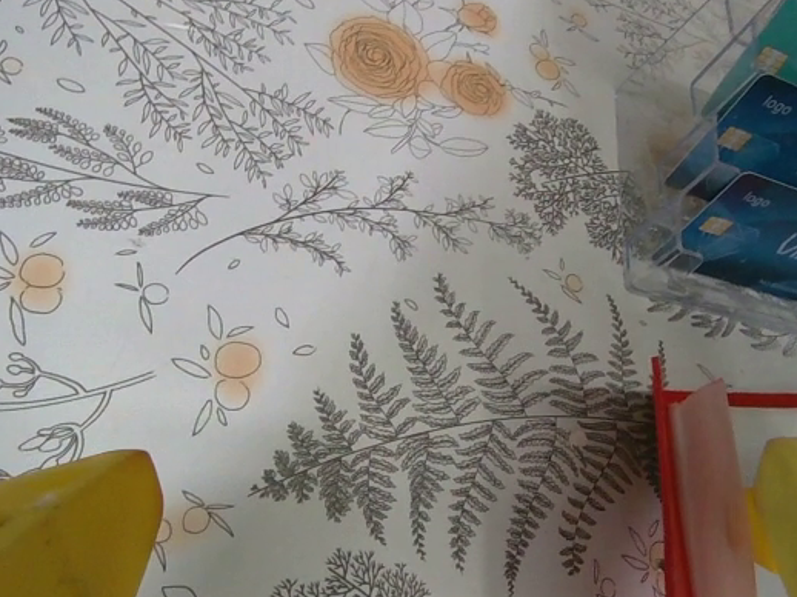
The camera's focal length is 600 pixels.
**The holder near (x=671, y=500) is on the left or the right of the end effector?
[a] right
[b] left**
a

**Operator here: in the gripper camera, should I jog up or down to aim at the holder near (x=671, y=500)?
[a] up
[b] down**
b

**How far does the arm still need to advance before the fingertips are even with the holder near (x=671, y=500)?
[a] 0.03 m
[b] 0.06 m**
b

